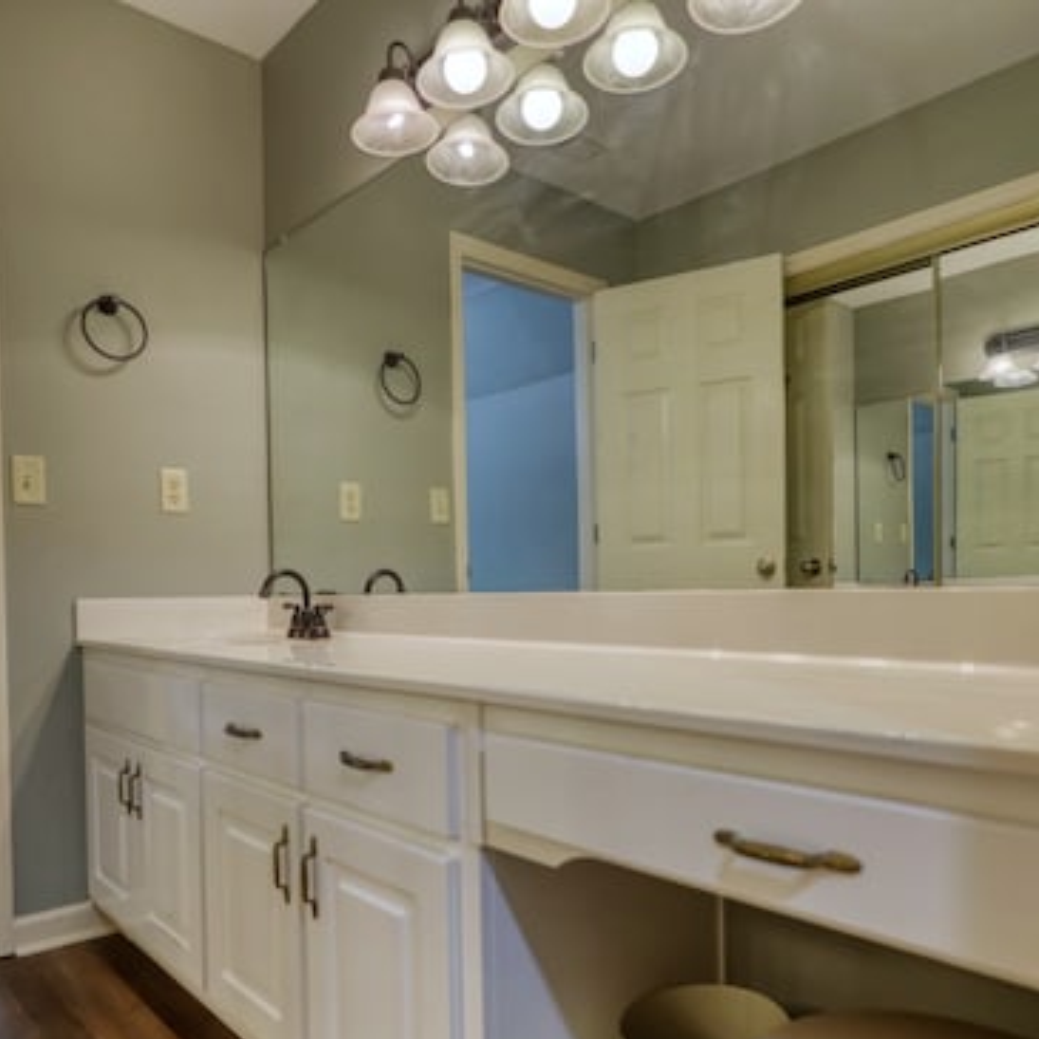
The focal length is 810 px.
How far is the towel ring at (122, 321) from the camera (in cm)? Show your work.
Opposite edges: (76, 328), (149, 328)
True span ≈ 19.7 cm
Span in the image = 149 - 76 = 73 px
Depth = focal length × true span / span in the image = 810 × 19.7 / 73 = 218.6 cm
